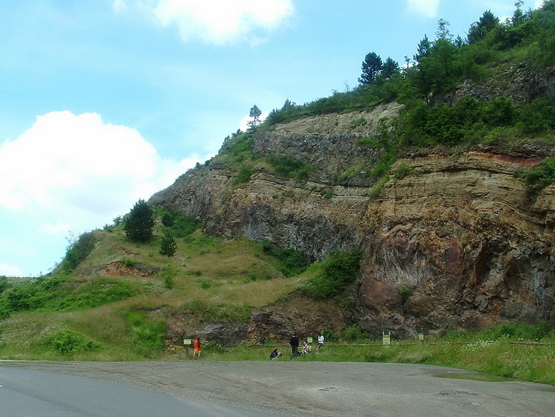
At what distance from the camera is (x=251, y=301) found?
110 feet

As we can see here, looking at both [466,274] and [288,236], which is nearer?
[466,274]

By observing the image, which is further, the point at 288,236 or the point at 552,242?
the point at 288,236

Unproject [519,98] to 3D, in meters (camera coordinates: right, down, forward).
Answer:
(14.83, -6.72, 32.72)

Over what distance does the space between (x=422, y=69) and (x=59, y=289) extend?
1201 inches

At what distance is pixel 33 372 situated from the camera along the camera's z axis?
19484 millimetres

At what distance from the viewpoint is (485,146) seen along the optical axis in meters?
29.2

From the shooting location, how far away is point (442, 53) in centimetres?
3684

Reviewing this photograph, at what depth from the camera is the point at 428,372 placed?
17.5 metres

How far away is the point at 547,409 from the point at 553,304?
50.8ft

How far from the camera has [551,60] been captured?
3125 centimetres

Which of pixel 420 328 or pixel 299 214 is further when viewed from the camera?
pixel 299 214

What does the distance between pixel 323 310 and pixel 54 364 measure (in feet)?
53.9

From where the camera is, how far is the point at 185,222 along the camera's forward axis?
182 feet

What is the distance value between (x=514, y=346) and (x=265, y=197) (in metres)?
32.8

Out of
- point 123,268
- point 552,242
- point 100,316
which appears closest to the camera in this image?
point 552,242

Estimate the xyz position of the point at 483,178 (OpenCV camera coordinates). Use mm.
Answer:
(11040, -1586, 28562)

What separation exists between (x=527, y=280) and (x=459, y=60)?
708 inches

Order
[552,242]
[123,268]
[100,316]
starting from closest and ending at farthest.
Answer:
1. [552,242]
2. [100,316]
3. [123,268]

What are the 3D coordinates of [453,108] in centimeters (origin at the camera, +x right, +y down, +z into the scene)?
(1069, -608, 3244)

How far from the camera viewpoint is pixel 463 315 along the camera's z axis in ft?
87.9

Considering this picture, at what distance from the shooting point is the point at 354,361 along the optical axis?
2242 centimetres

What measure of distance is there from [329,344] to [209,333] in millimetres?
7040
